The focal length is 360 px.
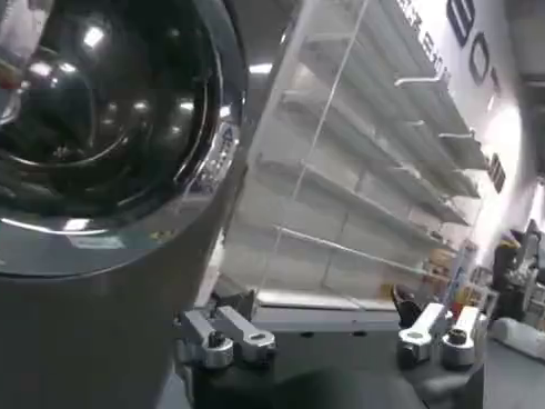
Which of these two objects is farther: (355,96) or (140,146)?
(355,96)

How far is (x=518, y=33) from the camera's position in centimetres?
380.0

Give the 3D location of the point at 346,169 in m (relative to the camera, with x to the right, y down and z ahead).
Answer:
(0.483, -0.224, 2.303)

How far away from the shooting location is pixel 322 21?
1.75 meters

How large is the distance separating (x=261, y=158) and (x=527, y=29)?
3834 mm

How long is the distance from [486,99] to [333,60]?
9.372 feet

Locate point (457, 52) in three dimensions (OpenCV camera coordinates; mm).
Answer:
(1643, -1342, 3055)

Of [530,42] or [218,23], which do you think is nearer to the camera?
[218,23]

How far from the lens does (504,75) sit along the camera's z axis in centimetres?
395.9

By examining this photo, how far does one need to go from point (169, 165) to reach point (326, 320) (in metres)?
1.78

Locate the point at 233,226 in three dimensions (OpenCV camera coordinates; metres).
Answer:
(-0.181, 0.105, 1.775)

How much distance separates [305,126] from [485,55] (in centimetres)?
275.2

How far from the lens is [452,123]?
2743mm

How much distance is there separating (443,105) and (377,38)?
0.88m

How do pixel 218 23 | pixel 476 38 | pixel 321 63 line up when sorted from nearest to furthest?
pixel 218 23
pixel 321 63
pixel 476 38

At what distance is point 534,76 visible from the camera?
423.5 cm

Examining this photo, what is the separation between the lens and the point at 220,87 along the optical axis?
0.65 meters

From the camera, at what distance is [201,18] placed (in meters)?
0.60

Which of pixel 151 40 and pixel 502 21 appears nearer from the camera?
pixel 151 40

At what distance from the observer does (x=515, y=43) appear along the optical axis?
3.98m

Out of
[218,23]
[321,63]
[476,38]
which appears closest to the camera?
[218,23]

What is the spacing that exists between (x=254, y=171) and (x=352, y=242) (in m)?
1.13

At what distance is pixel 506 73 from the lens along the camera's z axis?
401.5cm
